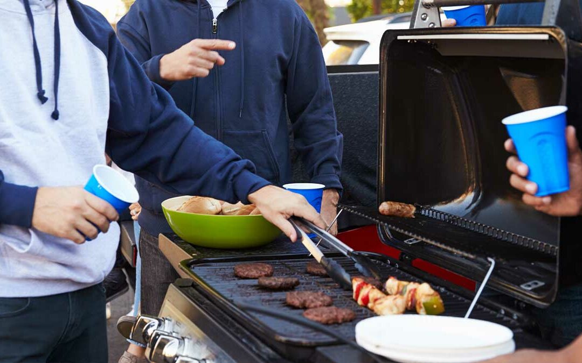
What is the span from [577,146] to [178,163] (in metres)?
1.26

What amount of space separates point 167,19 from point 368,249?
5.08 ft

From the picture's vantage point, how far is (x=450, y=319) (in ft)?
5.22

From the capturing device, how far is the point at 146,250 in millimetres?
3107

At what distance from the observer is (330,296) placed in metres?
1.94

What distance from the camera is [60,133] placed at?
1.86 meters

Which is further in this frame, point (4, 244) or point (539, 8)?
point (539, 8)

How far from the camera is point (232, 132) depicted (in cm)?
297

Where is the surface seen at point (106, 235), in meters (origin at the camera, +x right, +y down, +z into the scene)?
(-0.52, 0.15, 2.02)

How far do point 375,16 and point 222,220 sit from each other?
520 cm

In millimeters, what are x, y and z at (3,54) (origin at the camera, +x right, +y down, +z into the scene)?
(-716, -318, 1762)

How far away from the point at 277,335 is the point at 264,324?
82 millimetres

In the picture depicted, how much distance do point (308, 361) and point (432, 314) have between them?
0.39 metres

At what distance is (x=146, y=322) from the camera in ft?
6.73

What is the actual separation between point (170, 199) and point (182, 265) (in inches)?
22.8

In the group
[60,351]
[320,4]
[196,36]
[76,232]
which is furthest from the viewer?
[320,4]

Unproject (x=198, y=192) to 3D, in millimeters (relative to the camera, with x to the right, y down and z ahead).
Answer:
(-309, 36, 2363)

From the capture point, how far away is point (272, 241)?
2.63m

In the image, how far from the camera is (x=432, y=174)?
233 centimetres

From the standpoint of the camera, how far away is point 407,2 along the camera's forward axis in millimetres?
16828

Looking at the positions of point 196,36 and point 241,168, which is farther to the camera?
point 196,36

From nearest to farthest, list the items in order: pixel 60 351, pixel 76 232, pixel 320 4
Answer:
pixel 76 232 < pixel 60 351 < pixel 320 4

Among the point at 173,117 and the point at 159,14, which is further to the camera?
the point at 159,14
